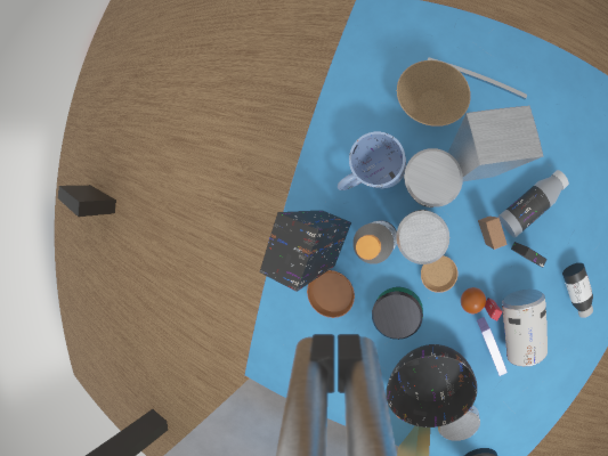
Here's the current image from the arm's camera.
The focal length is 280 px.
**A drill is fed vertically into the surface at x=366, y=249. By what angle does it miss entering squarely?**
0 deg

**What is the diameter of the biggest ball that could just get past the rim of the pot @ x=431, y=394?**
15cm

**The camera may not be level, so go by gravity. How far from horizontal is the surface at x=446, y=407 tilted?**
75 deg

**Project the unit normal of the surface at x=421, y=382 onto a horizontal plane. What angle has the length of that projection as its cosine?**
90 deg

